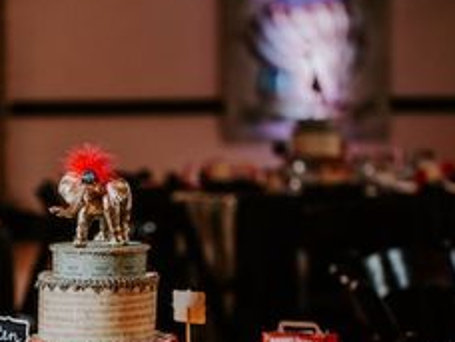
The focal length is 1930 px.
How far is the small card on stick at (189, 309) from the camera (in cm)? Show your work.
Opposite edges: (189, 289), (189, 324)
Real span: about 7.4 cm
Span in pixels = 324 - 289 = 35 px
Distance = focal length * real span / span in pixels = 1930 * 7.4 / 35 = 408.1 cm
